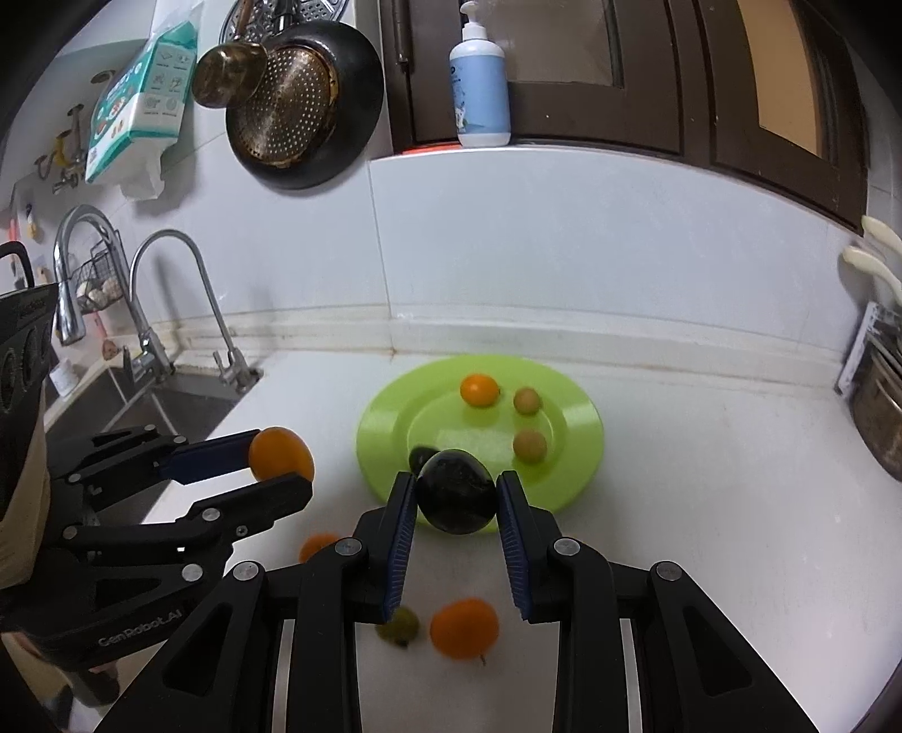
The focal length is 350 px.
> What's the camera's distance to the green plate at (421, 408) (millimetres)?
350 mm.
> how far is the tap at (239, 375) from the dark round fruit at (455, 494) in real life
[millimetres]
452 mm.
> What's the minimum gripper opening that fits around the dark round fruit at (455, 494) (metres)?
0.030 m.
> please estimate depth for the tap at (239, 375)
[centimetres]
43.3 cm.
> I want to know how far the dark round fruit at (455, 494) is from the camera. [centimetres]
11.0 cm.
